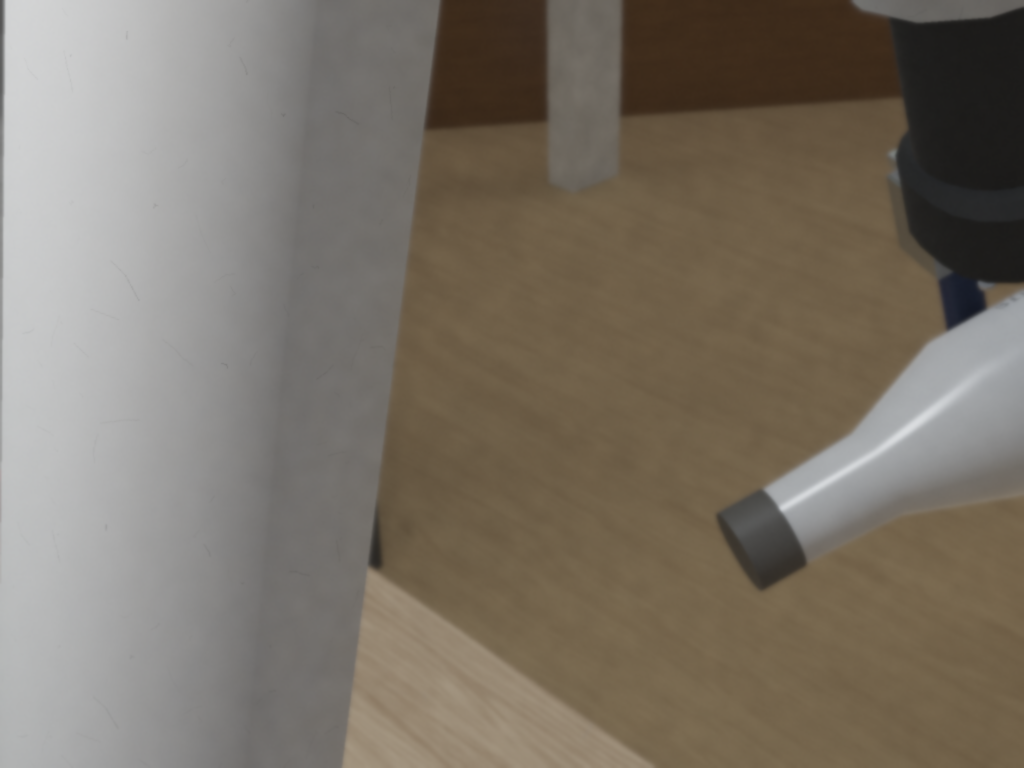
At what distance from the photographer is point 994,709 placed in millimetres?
1964

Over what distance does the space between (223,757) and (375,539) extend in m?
1.952

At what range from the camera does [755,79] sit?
401.6cm

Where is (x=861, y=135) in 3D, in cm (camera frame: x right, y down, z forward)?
(94.4, -67.1, 385.5)

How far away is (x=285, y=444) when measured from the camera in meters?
0.261

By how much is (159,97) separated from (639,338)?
105.80 inches

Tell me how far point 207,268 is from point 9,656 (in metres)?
0.106

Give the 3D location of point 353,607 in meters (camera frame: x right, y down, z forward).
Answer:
(-0.033, 0.047, 0.300)

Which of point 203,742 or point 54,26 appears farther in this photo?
point 203,742

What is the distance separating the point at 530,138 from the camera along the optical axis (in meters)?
3.885

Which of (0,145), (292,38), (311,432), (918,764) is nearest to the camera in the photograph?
(292,38)

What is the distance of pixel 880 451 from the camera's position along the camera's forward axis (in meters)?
0.467

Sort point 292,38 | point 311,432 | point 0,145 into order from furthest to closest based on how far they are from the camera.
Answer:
1. point 0,145
2. point 311,432
3. point 292,38

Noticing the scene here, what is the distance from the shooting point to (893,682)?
2.014 metres

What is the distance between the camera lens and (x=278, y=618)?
0.278m

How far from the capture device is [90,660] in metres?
0.275

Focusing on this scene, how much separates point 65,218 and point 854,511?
0.982 feet

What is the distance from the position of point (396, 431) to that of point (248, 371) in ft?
7.768

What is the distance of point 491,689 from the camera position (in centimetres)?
66.3

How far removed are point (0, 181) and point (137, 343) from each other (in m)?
0.742

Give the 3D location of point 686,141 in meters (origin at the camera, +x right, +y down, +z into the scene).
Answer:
(0.470, -0.653, 3.842)

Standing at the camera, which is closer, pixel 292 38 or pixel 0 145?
pixel 292 38
